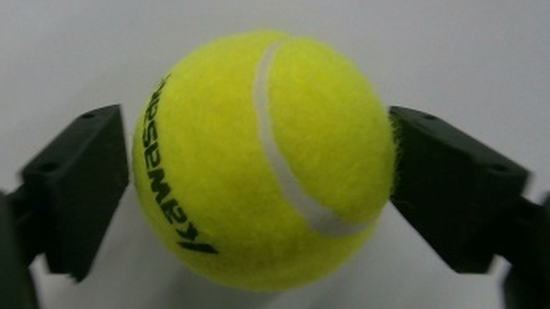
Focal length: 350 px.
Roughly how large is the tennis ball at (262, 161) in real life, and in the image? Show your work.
Physical span ≈ 5.4 cm
Edge pixels: (160, 238), (367, 83)
Span in pixels = √((367 − 160)² + (238 − 83)²) = 259 px
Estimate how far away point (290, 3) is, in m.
0.134
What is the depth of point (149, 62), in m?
0.128
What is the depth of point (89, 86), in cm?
12.5
